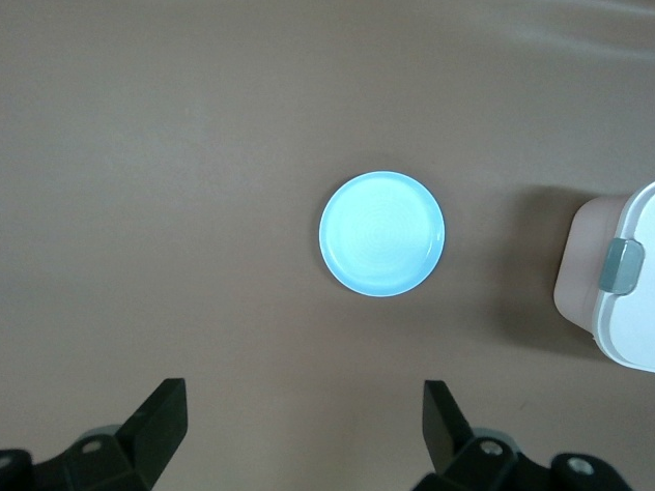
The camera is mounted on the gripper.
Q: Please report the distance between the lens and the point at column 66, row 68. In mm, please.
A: 570 millimeters
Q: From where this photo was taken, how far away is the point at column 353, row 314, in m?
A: 0.621 meters
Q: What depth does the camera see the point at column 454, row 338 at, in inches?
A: 24.8 inches
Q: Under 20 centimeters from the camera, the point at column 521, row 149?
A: No
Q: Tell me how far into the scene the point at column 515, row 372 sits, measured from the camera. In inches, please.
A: 25.2 inches
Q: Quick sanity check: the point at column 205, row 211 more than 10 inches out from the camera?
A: Yes
